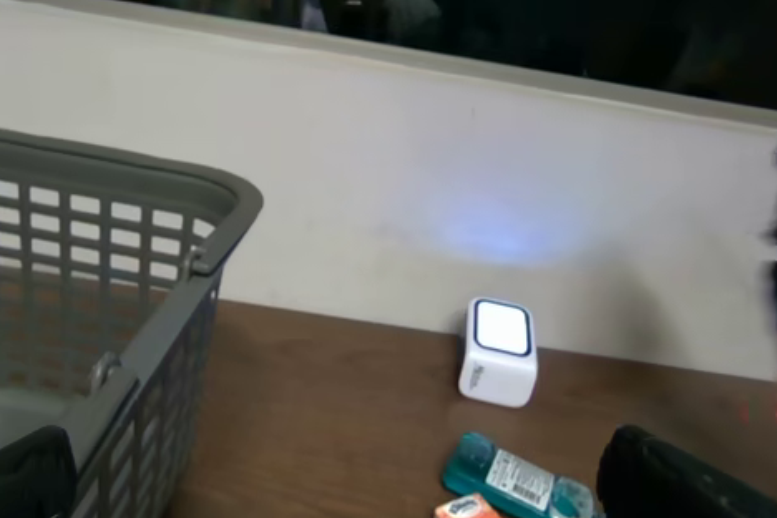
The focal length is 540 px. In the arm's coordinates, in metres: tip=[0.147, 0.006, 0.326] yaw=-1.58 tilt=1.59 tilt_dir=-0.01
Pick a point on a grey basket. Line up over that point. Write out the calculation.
Grey basket: pixel (12, 256)
Going straight down, the gripper lands: below the picture
Offset right in the picture ≈ -0.242 m
Offset up in the picture ≈ 0.339 m
Picture right, in the arm's axes = (cos(yaw), sin(yaw)) = (cos(-1.58), sin(-1.58)) = (-0.009, -1.000)
Picture up, in the arm's axes = (-sin(yaw), cos(yaw)) = (1.000, -0.009)
Move = offset right × picture right + offset up × picture up = -0.242 × (-0.009, -1.000) + 0.339 × (1.000, -0.009) = (0.341, 0.239) m
Goal = tip + move = (0.147, 0.006) + (0.341, 0.239) = (0.488, 0.245) m
Length of the move = √(0.341² + 0.239²) = 0.416 m
Lined up before moving (within 0.02 m)? 0.416 ≥ 0.02, so no
